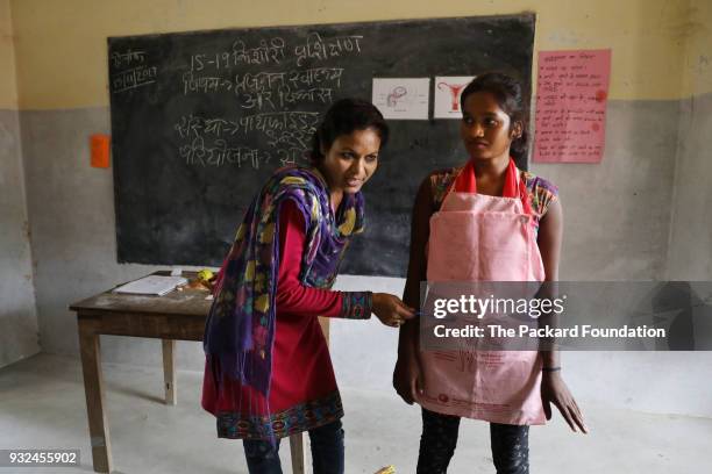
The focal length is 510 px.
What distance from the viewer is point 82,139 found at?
10.5ft

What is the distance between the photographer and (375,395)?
2.91 m

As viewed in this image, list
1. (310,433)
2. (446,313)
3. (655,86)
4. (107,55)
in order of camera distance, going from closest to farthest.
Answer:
(446,313) < (310,433) < (655,86) < (107,55)

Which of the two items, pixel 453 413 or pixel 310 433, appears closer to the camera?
pixel 453 413

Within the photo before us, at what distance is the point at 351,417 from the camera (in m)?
2.64

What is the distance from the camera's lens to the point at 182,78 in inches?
116

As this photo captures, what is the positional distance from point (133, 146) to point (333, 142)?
2.29m

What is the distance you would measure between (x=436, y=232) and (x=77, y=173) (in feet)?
9.32

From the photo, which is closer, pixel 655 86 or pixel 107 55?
pixel 655 86

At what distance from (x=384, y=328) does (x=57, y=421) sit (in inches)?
69.1

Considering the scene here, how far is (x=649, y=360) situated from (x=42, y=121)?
3868mm

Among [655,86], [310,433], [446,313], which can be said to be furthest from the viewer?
[655,86]

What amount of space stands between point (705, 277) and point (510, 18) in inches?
61.7

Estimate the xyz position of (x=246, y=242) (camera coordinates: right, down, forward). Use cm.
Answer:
(-27, 1, 126)

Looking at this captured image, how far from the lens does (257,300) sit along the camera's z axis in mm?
1223

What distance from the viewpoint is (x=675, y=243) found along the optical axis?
253 centimetres

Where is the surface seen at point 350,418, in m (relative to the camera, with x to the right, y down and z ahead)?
(-0.03, 0.94, 2.62)

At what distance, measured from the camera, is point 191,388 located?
2959mm

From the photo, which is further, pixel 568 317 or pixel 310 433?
pixel 568 317

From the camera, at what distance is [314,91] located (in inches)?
110

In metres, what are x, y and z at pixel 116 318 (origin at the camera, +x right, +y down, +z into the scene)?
(-0.94, 0.32, 2.00)

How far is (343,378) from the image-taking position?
301cm

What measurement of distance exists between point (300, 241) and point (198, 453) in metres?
1.54
